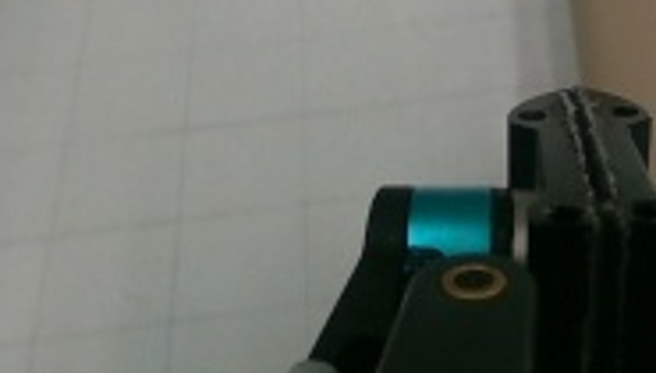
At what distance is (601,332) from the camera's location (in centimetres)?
7.4

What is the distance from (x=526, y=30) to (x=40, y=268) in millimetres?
104

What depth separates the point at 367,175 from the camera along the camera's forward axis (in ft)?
0.490

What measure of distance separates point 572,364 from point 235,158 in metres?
0.095

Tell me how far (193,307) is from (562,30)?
0.091m

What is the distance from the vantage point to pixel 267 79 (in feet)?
0.541

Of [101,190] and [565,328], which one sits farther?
[101,190]

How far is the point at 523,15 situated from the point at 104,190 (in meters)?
0.091

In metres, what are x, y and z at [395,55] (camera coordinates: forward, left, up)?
(0.162, -0.014, 0.028)

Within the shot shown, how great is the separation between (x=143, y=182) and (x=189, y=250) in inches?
0.72

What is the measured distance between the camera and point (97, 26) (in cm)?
18.1

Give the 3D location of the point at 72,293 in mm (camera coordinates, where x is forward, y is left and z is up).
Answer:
(149, 43, -18)

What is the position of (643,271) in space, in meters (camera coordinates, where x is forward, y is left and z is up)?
(0.070, -0.030, -0.008)

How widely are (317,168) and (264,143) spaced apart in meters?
0.013

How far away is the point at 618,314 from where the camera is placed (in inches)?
2.84

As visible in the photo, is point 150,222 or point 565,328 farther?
point 150,222

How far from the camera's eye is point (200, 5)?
0.179 m

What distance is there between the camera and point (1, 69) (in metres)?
0.179

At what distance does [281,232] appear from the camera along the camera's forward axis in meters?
0.147

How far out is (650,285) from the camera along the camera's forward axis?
70 mm
